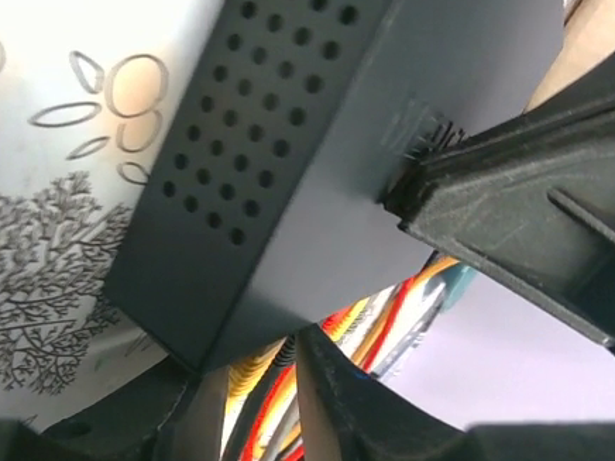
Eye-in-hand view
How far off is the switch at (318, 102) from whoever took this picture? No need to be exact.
About 0.08 metres.
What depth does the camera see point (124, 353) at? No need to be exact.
About 0.12 metres.
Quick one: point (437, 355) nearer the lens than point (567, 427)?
No.
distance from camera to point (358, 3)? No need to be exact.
0.08 metres or so.
